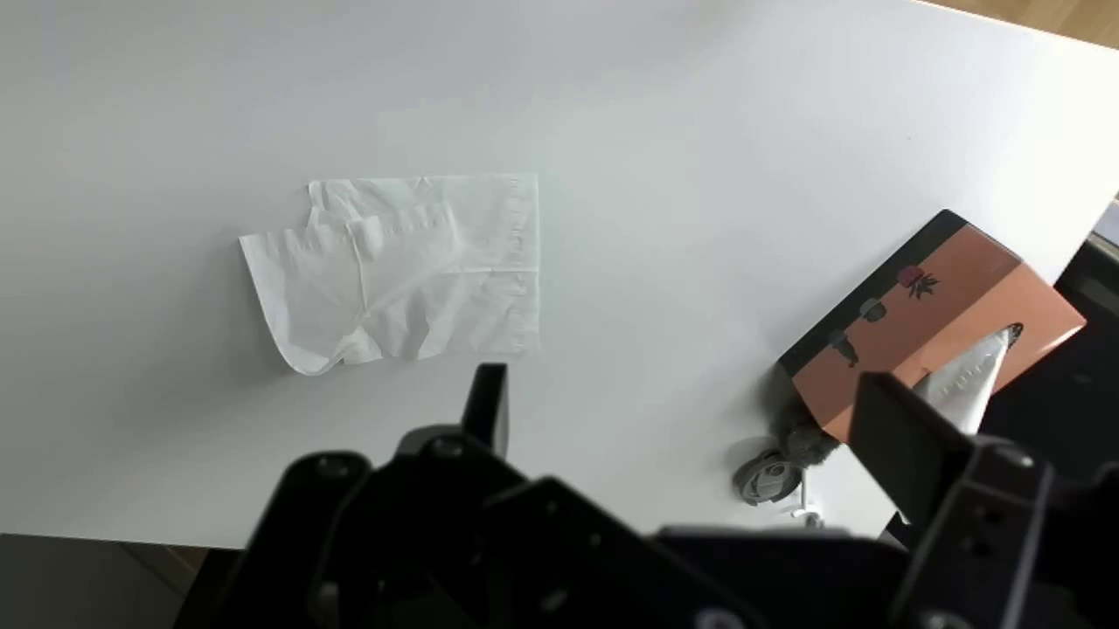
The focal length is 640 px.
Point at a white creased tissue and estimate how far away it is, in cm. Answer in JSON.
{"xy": [402, 280], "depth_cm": 65.8}
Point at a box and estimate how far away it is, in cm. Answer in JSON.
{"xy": [954, 289], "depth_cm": 61.0}
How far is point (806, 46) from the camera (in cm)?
57.0
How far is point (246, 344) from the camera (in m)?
0.694
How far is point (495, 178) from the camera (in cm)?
61.5
